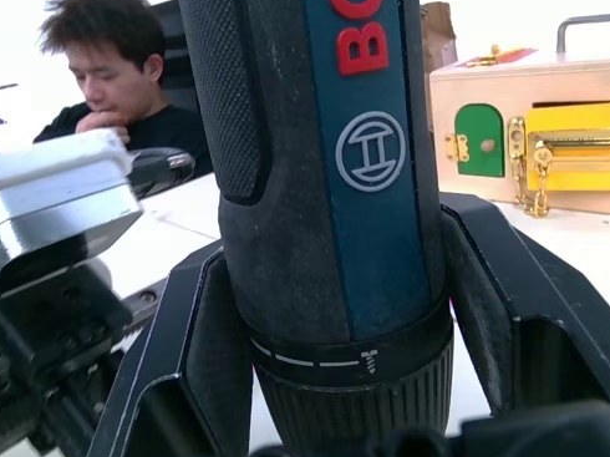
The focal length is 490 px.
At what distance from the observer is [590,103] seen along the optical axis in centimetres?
42.7

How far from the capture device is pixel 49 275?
152 millimetres

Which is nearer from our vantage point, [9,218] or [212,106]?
[212,106]

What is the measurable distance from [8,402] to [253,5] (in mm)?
158

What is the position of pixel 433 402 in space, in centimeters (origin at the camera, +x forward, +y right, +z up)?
(8.5, 2.2, -3.0)

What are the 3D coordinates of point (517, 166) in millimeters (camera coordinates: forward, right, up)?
(473, 205, 60)

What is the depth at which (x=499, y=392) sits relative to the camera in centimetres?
6.7

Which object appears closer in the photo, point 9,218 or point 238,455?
point 238,455

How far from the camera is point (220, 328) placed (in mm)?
78

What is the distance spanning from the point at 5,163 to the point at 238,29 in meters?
0.09

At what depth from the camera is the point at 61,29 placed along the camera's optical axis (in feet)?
2.65

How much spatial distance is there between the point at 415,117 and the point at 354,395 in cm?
4.3

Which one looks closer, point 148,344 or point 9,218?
point 148,344

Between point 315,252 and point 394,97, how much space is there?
0.94 inches

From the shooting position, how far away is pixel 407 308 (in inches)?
2.97

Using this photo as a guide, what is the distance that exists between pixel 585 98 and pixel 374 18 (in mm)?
447

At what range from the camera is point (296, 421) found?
8.5 cm

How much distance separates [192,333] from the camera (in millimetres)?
68

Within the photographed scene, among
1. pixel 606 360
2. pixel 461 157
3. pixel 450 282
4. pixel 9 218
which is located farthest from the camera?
pixel 461 157

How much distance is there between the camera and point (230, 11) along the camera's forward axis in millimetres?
61

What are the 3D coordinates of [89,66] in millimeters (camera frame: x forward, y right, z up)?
(835, -381, 286)

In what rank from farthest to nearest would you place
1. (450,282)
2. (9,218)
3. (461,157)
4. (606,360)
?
(461,157)
(9,218)
(450,282)
(606,360)

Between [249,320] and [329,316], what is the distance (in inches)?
0.61
